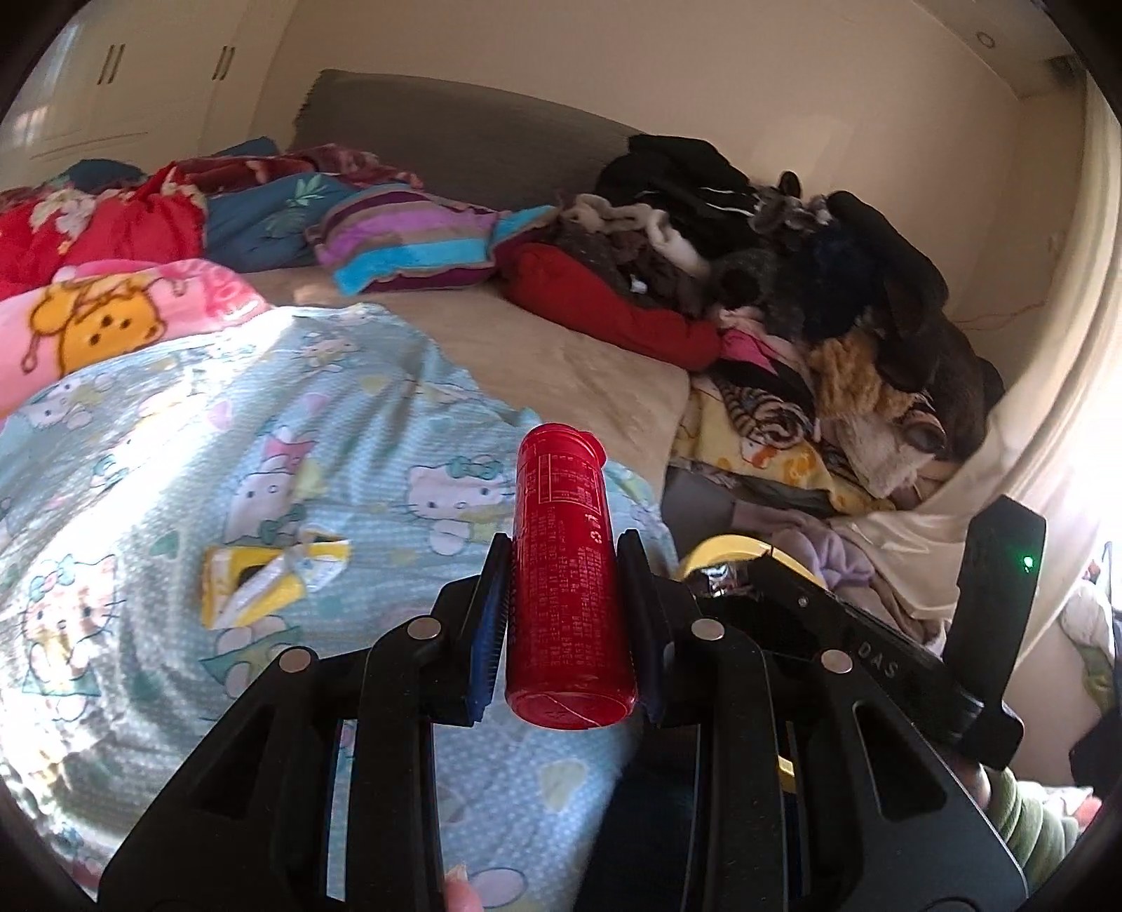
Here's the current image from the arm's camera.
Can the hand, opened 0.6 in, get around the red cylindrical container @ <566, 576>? No
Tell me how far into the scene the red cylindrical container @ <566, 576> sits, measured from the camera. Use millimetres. 99 mm
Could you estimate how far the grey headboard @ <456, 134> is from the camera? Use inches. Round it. 51 in
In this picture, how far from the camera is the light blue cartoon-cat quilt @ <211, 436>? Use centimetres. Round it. 28 cm
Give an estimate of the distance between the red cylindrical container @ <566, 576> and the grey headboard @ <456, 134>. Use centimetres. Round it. 177 cm
